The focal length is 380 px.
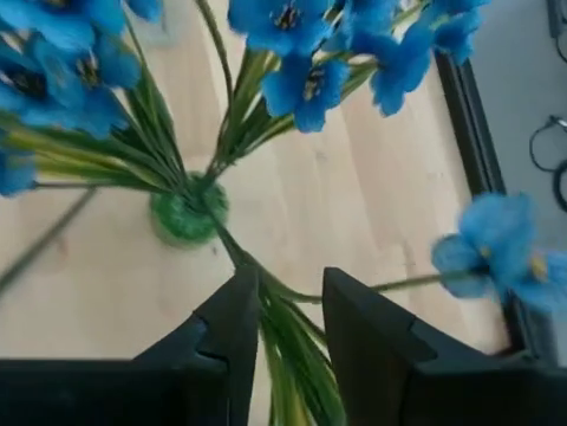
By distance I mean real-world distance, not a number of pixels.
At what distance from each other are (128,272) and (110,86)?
232mm

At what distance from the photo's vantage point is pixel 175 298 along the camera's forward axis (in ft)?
1.094

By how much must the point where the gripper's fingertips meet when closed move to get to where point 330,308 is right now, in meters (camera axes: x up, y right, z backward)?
(-0.005, 0.009, 0.013)

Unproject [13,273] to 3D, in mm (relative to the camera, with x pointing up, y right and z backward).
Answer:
(-48, -215, -286)

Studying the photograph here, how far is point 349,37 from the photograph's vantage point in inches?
5.68

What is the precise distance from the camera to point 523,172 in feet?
5.916

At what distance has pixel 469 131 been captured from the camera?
486 millimetres

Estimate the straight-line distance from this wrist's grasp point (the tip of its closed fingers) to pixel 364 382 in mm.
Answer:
38

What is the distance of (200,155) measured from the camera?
14.30 inches

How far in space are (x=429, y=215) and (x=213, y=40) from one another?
1.021 ft

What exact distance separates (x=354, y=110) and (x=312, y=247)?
0.169 meters

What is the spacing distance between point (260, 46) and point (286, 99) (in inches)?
0.80

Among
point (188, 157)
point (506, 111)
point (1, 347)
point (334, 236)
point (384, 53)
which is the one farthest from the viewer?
point (506, 111)

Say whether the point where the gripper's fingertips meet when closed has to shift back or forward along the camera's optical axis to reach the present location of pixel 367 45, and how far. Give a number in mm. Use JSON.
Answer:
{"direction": "forward", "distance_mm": 39}

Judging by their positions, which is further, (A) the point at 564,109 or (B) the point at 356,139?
(A) the point at 564,109

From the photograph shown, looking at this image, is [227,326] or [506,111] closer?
[227,326]

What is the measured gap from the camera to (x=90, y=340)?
0.301 meters

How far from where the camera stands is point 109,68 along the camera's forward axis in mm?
119

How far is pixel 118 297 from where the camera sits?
0.315 m

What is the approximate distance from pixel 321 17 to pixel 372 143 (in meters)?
0.323

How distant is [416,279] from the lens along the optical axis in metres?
0.432

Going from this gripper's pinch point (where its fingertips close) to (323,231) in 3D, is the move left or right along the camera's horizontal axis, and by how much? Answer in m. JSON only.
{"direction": "right", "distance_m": 0.038}

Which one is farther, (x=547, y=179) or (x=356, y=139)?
(x=547, y=179)

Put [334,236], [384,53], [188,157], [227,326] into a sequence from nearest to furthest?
[227,326] < [384,53] < [188,157] < [334,236]

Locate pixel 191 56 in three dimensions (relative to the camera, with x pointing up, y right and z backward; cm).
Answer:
(15.7, -9.2, -37.6)

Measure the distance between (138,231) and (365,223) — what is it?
23.7 cm

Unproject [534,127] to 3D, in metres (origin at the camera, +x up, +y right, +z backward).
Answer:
(0.405, 1.182, -1.881)
